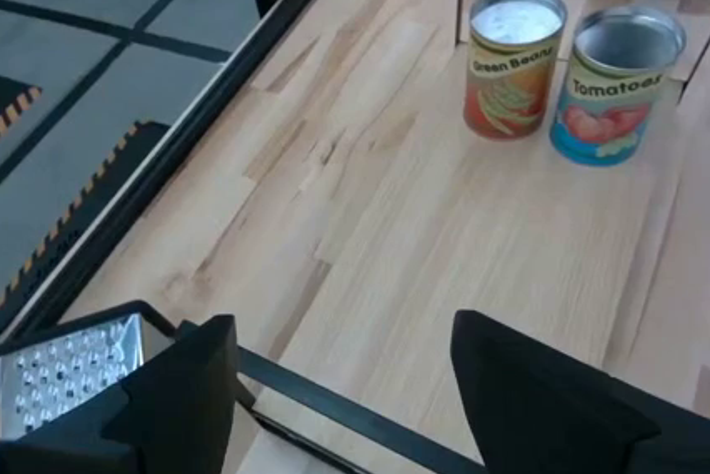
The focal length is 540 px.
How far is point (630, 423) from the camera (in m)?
0.062
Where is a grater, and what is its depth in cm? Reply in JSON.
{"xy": [72, 373], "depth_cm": 39.3}
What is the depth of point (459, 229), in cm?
42.4
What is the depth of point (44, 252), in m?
1.693
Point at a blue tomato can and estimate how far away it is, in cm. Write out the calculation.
Location: (622, 60)
Opposite edges: (568, 64), (653, 102)
Apparent size = √((653 - 568)² + (102 - 64)²) = 93 px
True size ≈ 6.3 cm
Distance = focal length × true size / apparent size = 540 × 6.3 / 93 = 36.6 cm
